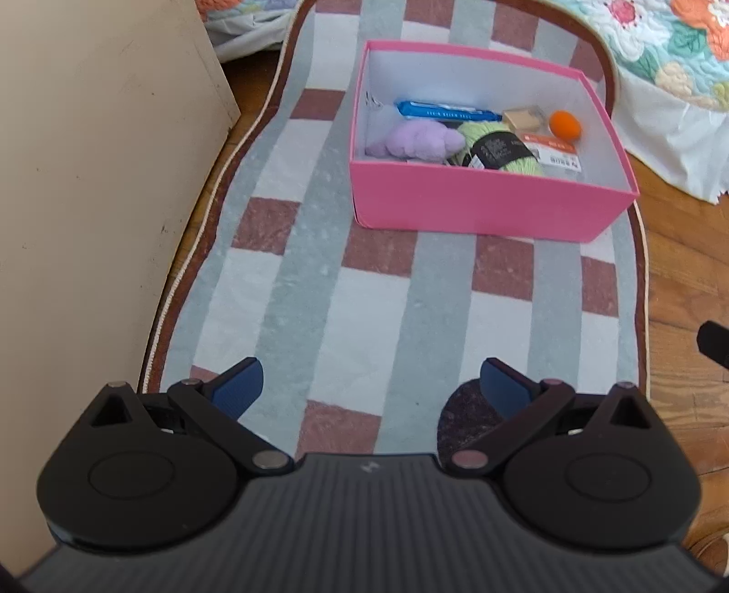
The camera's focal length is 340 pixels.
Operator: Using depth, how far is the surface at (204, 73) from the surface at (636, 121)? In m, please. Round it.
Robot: Close to 0.63 m.
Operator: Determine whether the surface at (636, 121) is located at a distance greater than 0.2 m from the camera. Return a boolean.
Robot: True
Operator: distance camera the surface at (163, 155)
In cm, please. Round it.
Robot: About 31 cm.
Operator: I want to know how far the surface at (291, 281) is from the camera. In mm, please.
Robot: It's about 348 mm away.
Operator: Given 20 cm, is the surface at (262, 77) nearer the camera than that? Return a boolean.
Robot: False
